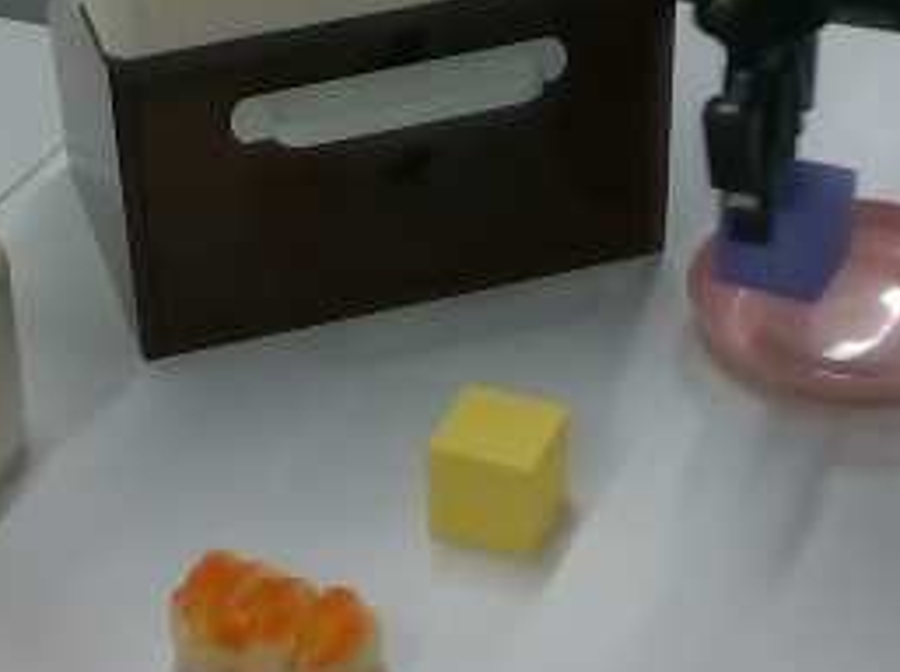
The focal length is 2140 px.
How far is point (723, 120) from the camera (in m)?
1.144
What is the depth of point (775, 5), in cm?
113.4
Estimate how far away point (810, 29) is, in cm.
114.6
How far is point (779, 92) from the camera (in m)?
1.170
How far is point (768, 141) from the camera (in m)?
1.176
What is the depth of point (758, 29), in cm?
114.2
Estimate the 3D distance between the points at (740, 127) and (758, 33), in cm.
5.2
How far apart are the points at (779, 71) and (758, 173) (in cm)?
5.7
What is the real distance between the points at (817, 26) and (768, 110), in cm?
5.5
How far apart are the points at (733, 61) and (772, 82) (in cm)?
3.0
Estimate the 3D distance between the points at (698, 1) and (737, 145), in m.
0.082
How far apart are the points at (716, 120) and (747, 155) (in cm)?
2.7
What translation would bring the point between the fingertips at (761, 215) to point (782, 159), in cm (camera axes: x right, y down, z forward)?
1.4, -3.3, 0.7
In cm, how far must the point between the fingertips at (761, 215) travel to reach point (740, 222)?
4.3
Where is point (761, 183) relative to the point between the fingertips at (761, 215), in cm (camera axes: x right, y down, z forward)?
-1.4, -1.7, -5.5
